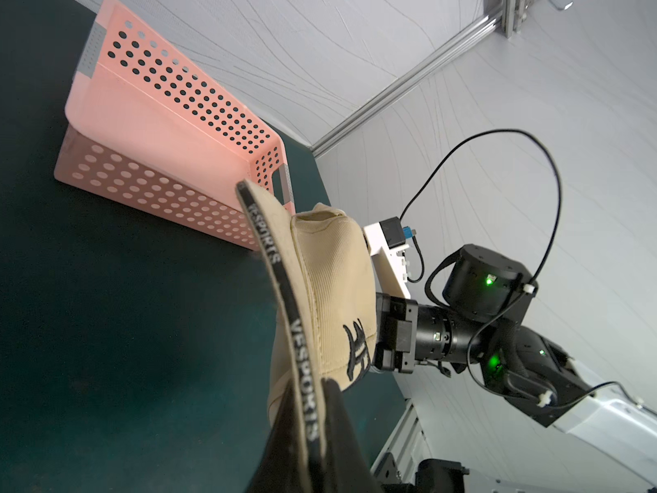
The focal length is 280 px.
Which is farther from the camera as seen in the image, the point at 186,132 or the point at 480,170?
the point at 480,170

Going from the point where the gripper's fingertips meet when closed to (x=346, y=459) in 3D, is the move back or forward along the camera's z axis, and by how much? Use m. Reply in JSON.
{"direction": "back", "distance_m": 0.035}

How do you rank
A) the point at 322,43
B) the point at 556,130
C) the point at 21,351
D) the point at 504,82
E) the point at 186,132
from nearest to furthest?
the point at 21,351, the point at 186,132, the point at 322,43, the point at 556,130, the point at 504,82

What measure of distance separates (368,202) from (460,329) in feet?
1.845

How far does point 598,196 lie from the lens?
23.38 inches

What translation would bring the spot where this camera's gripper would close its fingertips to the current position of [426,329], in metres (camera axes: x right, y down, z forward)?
(0.101, 0.029, 0.186)

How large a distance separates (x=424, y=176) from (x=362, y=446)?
23.52 inches

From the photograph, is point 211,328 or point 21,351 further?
point 211,328

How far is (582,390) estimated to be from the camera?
0.273m

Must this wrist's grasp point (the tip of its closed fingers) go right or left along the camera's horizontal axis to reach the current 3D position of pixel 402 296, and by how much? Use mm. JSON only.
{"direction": "right", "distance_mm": 78}

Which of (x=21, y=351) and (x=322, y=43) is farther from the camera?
(x=322, y=43)

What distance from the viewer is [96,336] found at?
236 mm

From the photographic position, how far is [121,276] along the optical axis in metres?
0.269

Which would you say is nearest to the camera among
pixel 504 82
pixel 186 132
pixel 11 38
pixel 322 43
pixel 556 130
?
pixel 11 38

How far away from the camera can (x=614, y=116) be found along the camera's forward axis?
58.9cm

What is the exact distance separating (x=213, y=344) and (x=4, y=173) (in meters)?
0.244

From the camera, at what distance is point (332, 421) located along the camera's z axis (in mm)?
73

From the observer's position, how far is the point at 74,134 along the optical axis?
0.214 meters

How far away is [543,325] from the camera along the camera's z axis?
62.3 cm

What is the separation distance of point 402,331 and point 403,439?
0.489 m

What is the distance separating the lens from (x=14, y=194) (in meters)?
0.222

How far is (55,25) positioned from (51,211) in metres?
0.242

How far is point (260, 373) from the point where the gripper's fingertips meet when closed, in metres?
0.304

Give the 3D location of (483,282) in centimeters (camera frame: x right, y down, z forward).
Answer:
(15.0, 3.3, 27.9)

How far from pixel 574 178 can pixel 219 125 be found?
0.725 meters

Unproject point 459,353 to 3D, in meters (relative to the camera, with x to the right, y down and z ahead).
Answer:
(0.132, 0.101, 0.292)

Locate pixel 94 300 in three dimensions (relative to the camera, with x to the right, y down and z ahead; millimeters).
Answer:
(-216, 46, 243)
